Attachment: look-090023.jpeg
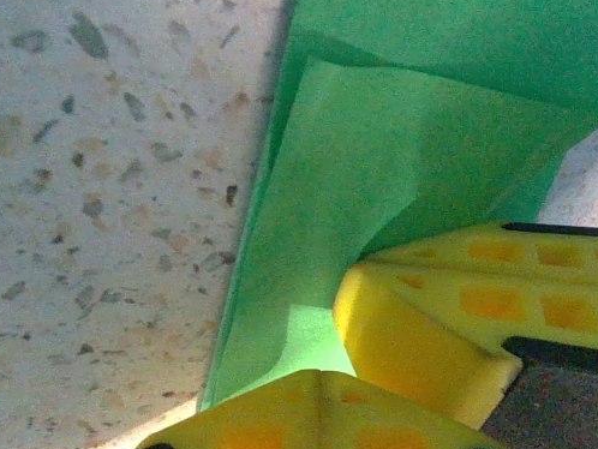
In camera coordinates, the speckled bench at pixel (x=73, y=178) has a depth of 0.060 m.
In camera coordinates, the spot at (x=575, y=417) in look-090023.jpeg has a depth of 0.064 m.
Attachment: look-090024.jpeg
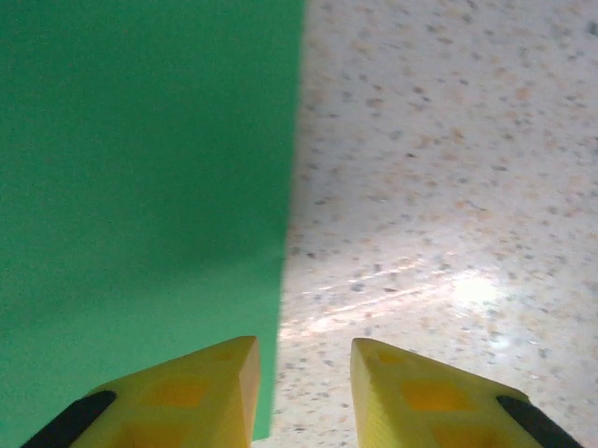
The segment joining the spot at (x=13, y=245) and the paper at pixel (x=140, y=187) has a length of 0.049 m.
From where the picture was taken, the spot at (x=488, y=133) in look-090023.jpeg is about 0.098 m away.
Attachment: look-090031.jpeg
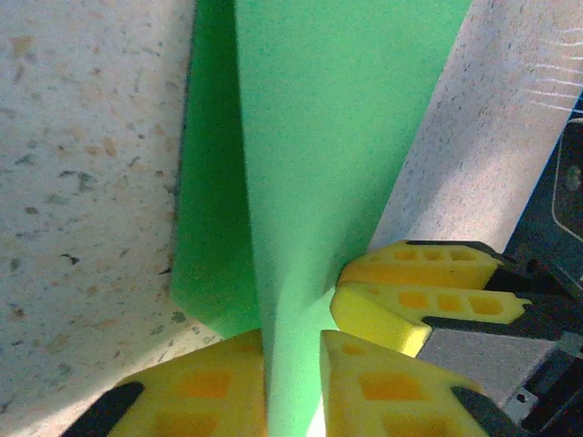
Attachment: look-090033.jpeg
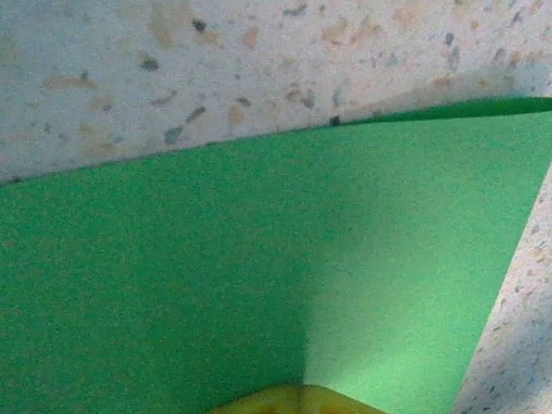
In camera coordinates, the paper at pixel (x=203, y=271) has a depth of 0.065 m.
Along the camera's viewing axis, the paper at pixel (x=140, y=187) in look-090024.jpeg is 0.119 m out.
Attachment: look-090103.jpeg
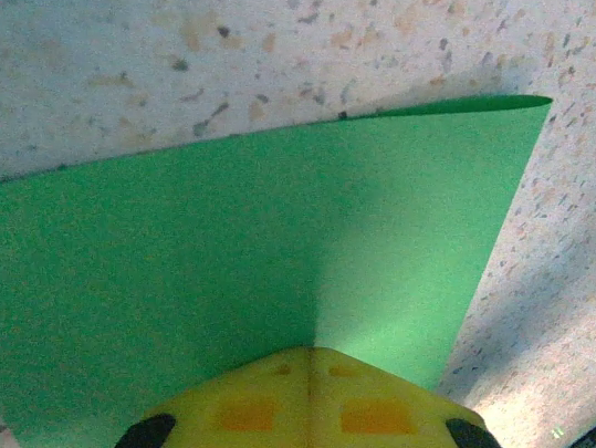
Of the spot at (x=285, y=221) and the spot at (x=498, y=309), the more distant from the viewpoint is the spot at (x=498, y=309).
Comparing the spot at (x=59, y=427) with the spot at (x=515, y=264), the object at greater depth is the spot at (x=515, y=264).
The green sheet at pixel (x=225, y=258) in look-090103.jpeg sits 0.066 m from the camera.
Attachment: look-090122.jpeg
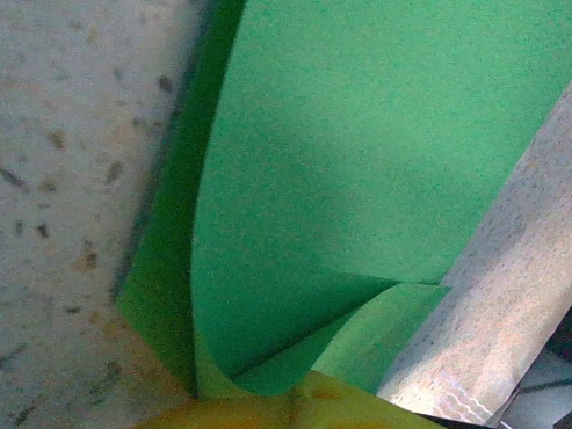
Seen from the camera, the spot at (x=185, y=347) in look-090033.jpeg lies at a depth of 0.070 m.
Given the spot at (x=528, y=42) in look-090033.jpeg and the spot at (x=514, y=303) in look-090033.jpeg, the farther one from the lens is the spot at (x=514, y=303) in look-090033.jpeg.
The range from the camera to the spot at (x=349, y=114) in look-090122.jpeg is 0.065 m.
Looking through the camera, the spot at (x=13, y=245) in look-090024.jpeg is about 0.122 m away.
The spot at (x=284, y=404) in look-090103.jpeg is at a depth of 0.068 m.
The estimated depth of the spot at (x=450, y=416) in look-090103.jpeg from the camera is 0.064 m.
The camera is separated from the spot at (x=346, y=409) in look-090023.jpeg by 0.073 m.
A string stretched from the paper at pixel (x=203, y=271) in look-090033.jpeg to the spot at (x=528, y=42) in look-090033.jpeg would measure 0.061 m.
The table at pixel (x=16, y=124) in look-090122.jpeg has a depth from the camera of 0.037 m.
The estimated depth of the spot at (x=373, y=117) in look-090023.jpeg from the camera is 0.081 m.
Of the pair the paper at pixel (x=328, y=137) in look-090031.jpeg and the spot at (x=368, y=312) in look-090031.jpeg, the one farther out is the spot at (x=368, y=312) in look-090031.jpeg.
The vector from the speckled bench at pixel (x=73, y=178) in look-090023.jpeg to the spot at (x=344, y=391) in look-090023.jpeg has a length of 0.053 m.
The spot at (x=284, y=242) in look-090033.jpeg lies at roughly 0.069 m from the camera.
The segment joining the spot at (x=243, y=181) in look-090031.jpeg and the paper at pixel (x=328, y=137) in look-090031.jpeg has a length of 0.031 m.
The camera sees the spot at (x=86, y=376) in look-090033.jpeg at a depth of 0.064 m.
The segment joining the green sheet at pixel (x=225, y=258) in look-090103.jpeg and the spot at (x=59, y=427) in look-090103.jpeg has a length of 0.038 m.
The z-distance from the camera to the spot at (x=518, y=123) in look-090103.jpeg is 0.083 m.
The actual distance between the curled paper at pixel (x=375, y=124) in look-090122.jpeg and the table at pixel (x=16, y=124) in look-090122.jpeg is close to 0.050 m.
